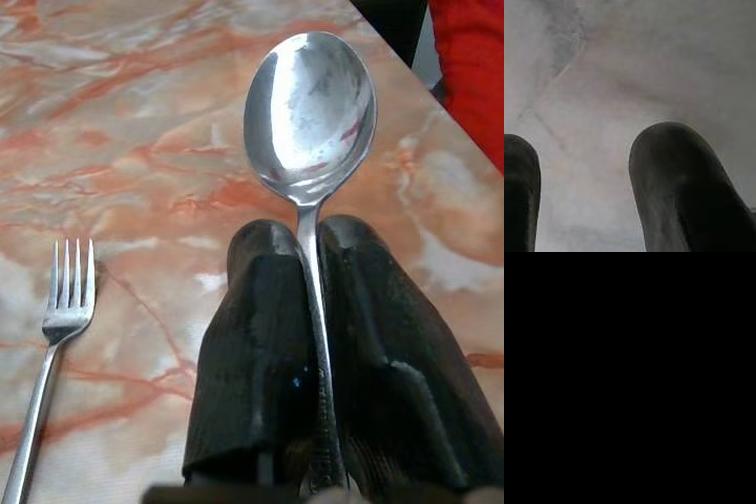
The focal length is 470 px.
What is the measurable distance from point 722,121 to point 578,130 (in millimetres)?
196

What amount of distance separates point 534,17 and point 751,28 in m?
0.29

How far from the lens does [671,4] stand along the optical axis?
0.66 m

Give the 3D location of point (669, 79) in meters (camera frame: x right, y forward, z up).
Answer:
(0.051, 0.661, 0.063)

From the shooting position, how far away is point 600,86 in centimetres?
65.7

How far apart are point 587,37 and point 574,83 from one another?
6.5 cm

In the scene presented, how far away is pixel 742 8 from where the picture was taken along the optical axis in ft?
2.18

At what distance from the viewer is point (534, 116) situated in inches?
25.66

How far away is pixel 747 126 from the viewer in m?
0.67

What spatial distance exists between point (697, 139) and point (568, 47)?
22.30 inches

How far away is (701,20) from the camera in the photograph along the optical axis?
66.2 cm

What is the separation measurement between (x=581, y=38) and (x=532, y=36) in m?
0.07

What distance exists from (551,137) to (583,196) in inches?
3.69

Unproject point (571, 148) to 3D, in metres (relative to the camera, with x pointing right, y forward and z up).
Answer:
(-0.082, 0.657, -0.031)

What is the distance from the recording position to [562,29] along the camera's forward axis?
650 millimetres

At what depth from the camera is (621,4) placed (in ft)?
2.15

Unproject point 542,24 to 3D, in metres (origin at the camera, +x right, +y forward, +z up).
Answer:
(-0.123, 0.648, 0.141)

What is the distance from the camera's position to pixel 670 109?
2.177 ft
